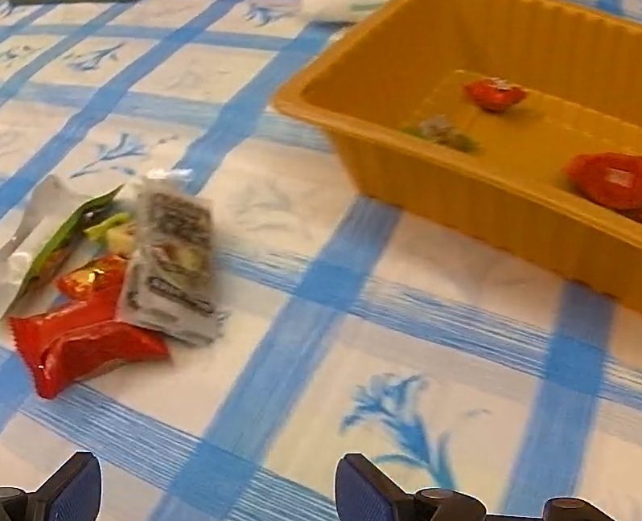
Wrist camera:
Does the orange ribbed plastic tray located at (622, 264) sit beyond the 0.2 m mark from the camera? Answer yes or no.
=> yes
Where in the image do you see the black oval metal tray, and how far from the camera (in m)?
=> no black oval metal tray in view
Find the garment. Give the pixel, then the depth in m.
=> not found
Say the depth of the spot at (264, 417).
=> roughly 0.246 m
